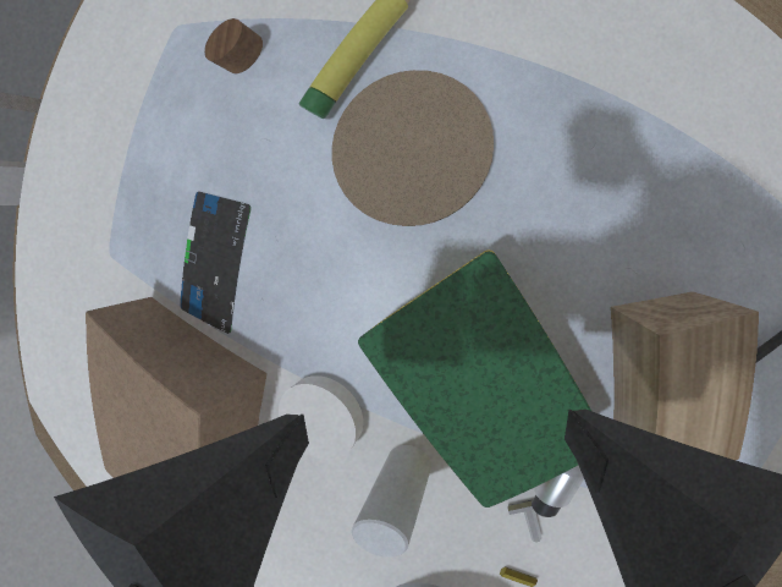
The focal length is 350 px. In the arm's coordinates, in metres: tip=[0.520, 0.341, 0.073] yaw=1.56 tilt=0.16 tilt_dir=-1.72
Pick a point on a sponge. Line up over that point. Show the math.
Sponge: at (480, 380)
Where the gripper would land: (453, 375)
Offset right in the picture ≈ 0.012 m
Offset up in the picture ≈ -0.003 m
Picture right, in the arm's axes = (cos(yaw), sin(yaw)) = (cos(1.56), sin(1.56)) = (0.011, 1.000)
Picture up, in the arm's axes = (-sin(yaw), cos(yaw)) = (-1.000, 0.011)
Move = offset right * picture right + offset up * picture up = 0.012 * (0.011, 1.000) + (-0.003) * (-1.000, 0.011) = (0.003, 0.012) m
Target = tip + move = (0.520, 0.341) + (0.003, 0.012) = (0.523, 0.353) m
Distance to move = sqrt(0.003^2 + 0.012^2) = 0.012 m
Already lined up (within 0.02 m)? 0.012 < 0.02, so yes
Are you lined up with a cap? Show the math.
Cap: at (325, 415)
Where the gripper would land: (453, 375)
Offset right in the picture ≈ -0.075 m
Offset up in the picture ≈ -0.039 m
Picture right, in the arm's axes = (cos(yaw), sin(yaw)) = (cos(1.56), sin(1.56)) = (0.011, 1.000)
Picture up, in the arm's axes = (-sin(yaw), cos(yaw)) = (-1.000, 0.011)
Move = offset right * picture right + offset up * picture up = -0.075 * (0.011, 1.000) + (-0.039) * (-1.000, 0.011) = (0.038, -0.075) m
Target = tip + move = (0.520, 0.341) + (0.038, -0.075) = (0.558, 0.266) m
Distance to move = sqrt(0.038^2 + (-0.075)^2) = 0.084 m
Lined up (within 0.02 m)? 0.084 >= 0.02, so no
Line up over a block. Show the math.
Block: at (686, 369)
Where the gripper would land: (453, 375)
Offset right in the picture ≈ 0.095 m
Offset up in the picture ≈ 0.009 m
Picture right, in the arm's axes = (cos(yaw), sin(yaw)) = (cos(1.56), sin(1.56)) = (0.011, 1.000)
Picture up, in the arm's axes = (-sin(yaw), cos(yaw)) = (-1.000, 0.011)
Move = offset right * picture right + offset up * picture up = 0.095 * (0.011, 1.000) + 0.009 * (-1.000, 0.011) = (-0.008, 0.095) m
Target = tip + move = (0.520, 0.341) + (-0.008, 0.095) = (0.512, 0.436) m
Distance to move = sqrt((-0.008)^2 + 0.095^2) = 0.095 m
Already lined up (within 0.02 m)? 0.095 >= 0.02, so no
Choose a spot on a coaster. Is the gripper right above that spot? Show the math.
Coaster: at (412, 148)
Where the gripper would land: (453, 375)
Offset right in the picture ≈ -0.022 m
Offset up in the picture ≈ 0.104 m
Picture right, in the arm's axes = (cos(yaw), sin(yaw)) = (cos(1.56), sin(1.56)) = (0.011, 1.000)
Picture up, in the arm's axes = (-sin(yaw), cos(yaw)) = (-1.000, 0.011)
Move = offset right * picture right + offset up * picture up = -0.022 * (0.011, 1.000) + 0.104 * (-1.000, 0.011) = (-0.104, -0.021) m
Target = tip + move = (0.520, 0.341) + (-0.104, -0.021) = (0.416, 0.320) m
Distance to move = sqrt((-0.104)^2 + (-0.021)^2) = 0.106 m
Lined up (within 0.02 m)? 0.106 >= 0.02, so no
